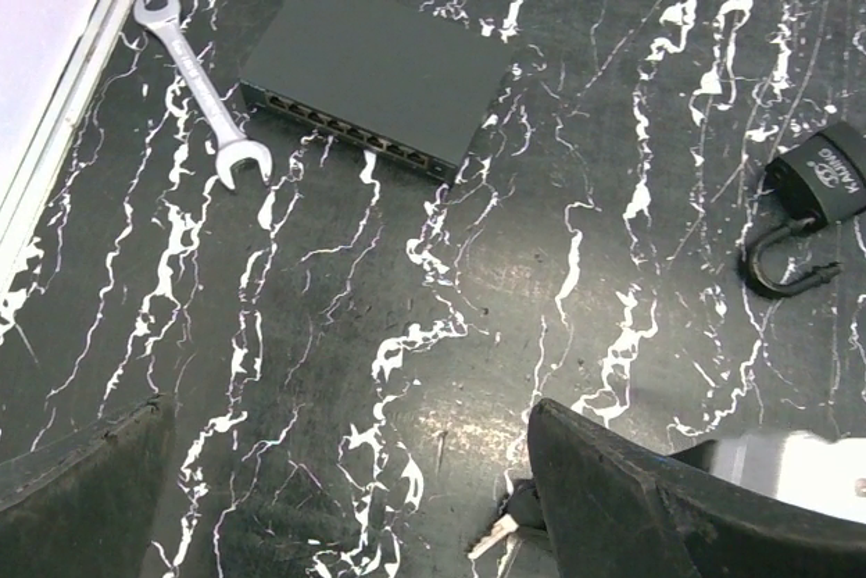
Operator: What about the black padlock seen at column 829, row 177, within 900mm of the jaw tips?
Robot: Yes.
Operator: Which side of the fingers is the silver wrench seen at column 240, row 149 on, and how far over?
Robot: Left: 76mm.
Operator: Fingertips to the key seen at column 522, row 514: how far?
Robot: 224mm.
Operator: How far back from the lens is the silver wrench seen at column 240, row 149?
Robot: 399mm.
